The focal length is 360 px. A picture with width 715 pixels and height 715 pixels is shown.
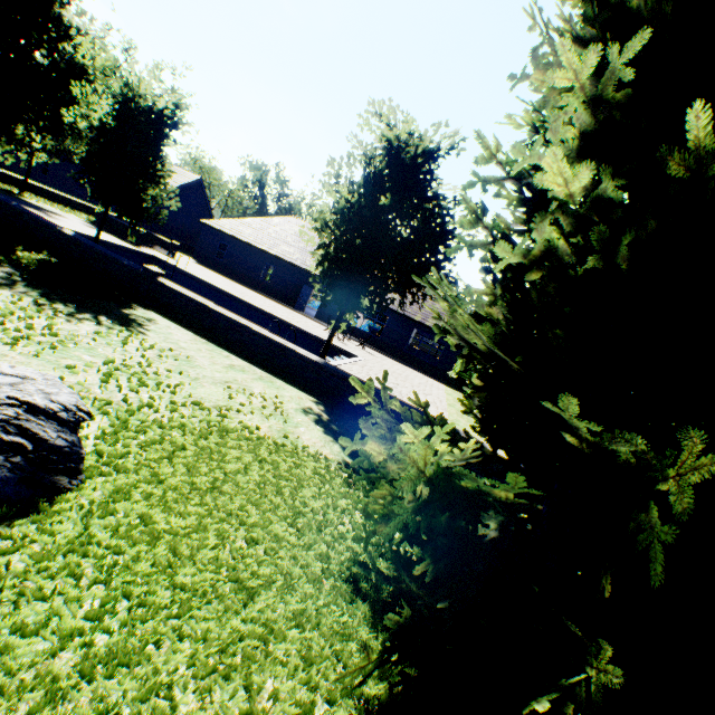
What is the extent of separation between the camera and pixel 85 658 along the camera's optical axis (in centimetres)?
204

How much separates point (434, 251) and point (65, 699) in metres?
9.62

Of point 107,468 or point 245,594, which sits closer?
point 245,594

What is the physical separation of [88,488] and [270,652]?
2.08 metres

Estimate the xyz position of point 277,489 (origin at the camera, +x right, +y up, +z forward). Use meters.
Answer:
(-1.00, -1.66, 4.47)

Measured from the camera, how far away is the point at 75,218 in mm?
22391

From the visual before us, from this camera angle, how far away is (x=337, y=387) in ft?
30.6

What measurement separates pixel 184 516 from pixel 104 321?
605 centimetres

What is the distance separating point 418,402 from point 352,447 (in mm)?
774

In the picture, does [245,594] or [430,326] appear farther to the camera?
[430,326]

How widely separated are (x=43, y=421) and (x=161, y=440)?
1.43 meters

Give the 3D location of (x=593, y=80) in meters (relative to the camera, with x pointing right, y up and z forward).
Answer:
(2.30, 2.69, 3.48)

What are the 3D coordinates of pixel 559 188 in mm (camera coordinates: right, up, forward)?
(1539, 1292, 2729)

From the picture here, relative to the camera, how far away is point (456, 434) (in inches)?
134

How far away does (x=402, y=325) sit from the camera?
28.8 meters

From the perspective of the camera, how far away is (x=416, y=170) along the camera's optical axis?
9.29 meters

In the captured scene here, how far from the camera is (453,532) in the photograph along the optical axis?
108 inches

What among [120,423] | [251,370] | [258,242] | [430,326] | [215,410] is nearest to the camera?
[120,423]

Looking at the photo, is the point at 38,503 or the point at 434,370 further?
the point at 434,370

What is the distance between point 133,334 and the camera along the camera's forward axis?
755cm

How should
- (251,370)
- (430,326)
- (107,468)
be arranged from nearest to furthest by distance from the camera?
(107,468) < (251,370) < (430,326)

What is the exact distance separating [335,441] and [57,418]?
4.50 metres

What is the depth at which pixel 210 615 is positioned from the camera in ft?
8.79
